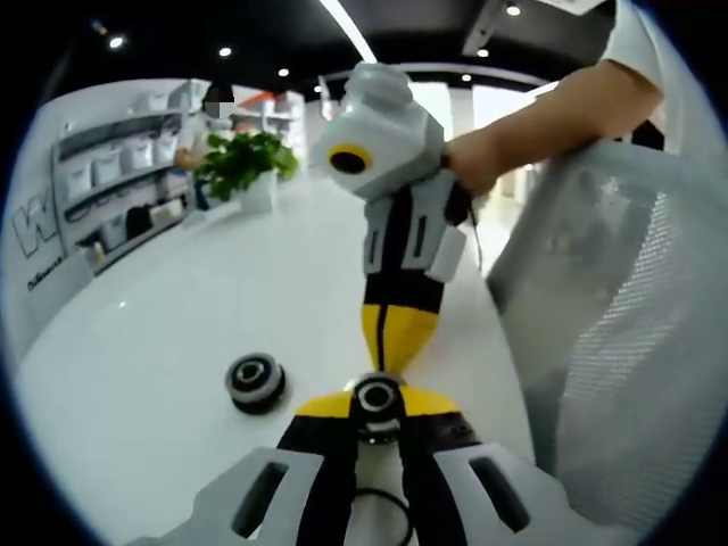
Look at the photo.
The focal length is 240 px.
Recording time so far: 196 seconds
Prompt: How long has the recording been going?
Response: The recording has been going for 196 seconds.

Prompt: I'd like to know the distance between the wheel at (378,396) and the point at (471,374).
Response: Approx. 6.9 cm

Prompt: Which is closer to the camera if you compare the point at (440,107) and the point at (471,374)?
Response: The point at (471,374)

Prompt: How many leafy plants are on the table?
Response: One

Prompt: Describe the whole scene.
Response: A bright room with a dark ceiling has a long table with round, wheel-like parts and a leafy plant on it. A person's arm reaches in from the right with a grey, black and yellow gripper, while a similar gripper comes in from the bottom. Someone else stands in the background near shelves of bins.

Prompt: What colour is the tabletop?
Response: White

